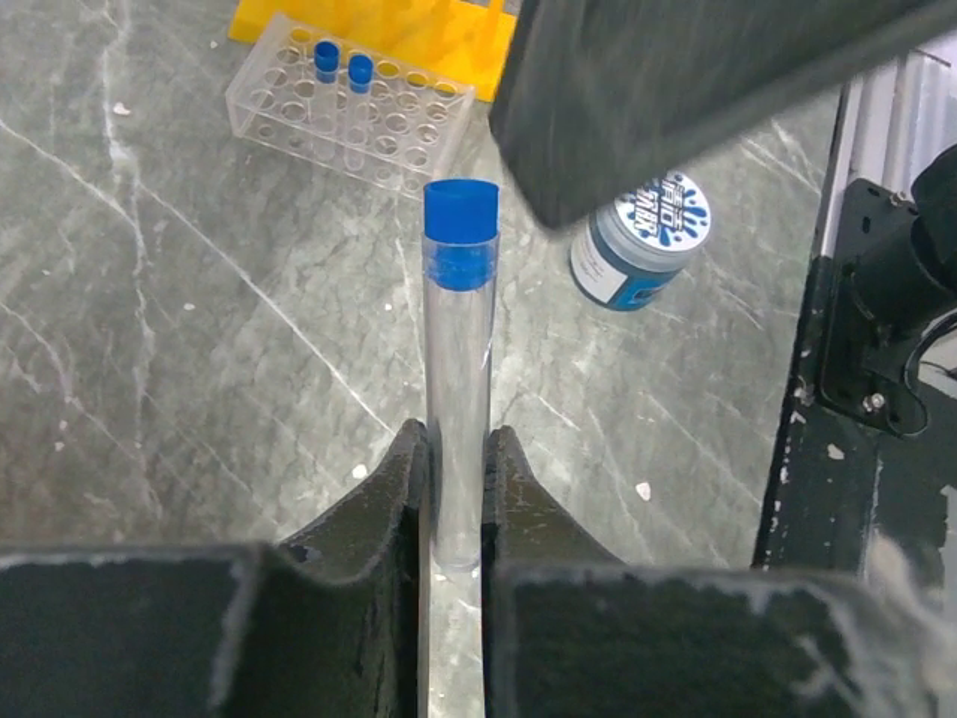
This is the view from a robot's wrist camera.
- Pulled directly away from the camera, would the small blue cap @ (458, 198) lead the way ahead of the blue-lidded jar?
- no
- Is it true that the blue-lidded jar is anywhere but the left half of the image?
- yes
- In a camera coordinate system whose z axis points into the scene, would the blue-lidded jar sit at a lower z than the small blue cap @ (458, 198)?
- no
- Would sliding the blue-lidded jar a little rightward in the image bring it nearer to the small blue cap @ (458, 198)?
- no
